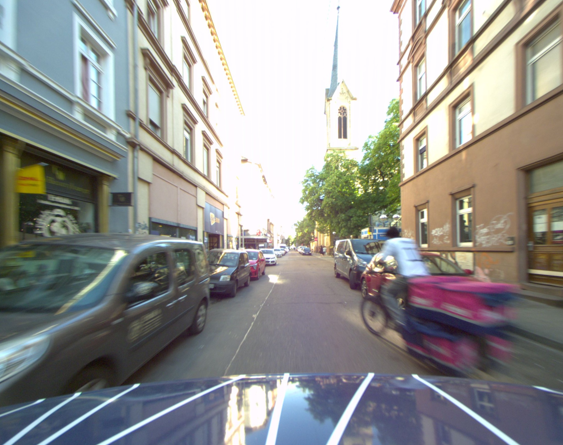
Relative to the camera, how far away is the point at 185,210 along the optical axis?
12.7 metres

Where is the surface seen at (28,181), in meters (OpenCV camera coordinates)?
(-4.81, -0.76, 4.98)

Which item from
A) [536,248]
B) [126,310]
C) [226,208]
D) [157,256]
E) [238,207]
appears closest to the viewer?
[126,310]

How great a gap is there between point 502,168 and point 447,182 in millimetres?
2706

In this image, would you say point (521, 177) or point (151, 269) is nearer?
point (151, 269)

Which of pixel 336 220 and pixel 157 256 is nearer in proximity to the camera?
pixel 157 256

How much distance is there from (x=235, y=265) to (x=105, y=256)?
22.4 feet

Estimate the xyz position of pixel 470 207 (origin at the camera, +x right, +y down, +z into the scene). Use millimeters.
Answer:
(7466, -542, 9798)

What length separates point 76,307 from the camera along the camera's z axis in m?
3.36

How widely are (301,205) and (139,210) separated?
71.9 feet

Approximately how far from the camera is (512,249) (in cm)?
703

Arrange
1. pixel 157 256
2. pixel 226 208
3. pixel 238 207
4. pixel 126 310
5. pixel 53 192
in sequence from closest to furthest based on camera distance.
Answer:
pixel 126 310 → pixel 157 256 → pixel 53 192 → pixel 226 208 → pixel 238 207

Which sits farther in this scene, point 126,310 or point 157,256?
point 157,256

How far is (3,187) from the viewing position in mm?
4874

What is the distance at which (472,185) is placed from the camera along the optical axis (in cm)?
883

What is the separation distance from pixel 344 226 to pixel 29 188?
22437mm

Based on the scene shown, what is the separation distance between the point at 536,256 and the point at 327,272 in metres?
10.5

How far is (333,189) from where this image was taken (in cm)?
2457

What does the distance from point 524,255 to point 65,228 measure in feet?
39.7

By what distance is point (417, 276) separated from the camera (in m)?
2.96

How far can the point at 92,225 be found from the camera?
7109 mm

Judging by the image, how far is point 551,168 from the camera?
6261 mm

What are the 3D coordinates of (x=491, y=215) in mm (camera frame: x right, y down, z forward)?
(6699, -185, 7880)
